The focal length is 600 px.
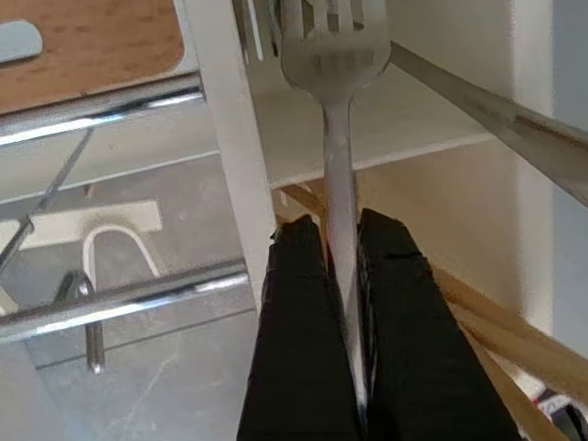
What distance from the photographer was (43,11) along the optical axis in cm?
13.6

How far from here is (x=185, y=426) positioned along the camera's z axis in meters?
0.86

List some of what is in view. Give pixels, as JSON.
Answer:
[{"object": "silver fork", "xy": [336, 63]}, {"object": "slim silver spoon", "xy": [586, 168]}]

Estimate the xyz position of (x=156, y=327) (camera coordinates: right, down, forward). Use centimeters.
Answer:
(-19.0, 14.8, 81.6)

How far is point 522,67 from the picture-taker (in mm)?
136

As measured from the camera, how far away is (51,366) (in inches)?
30.13

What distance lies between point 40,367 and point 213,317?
0.751 ft

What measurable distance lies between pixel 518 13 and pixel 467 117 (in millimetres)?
32

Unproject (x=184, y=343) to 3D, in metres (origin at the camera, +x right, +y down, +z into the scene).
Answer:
(-0.156, 0.175, 0.831)

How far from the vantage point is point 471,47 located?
0.15 meters

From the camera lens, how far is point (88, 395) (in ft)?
2.74

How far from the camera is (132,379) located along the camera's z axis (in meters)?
0.84

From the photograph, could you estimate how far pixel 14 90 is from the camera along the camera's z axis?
5.43 inches
